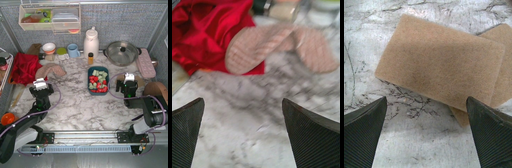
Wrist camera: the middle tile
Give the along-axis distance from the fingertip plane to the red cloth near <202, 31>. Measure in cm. 20.7 cm
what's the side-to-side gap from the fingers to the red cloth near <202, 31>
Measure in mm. left by 88 mm
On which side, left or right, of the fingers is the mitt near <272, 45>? right
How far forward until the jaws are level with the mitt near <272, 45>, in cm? 14.8 cm
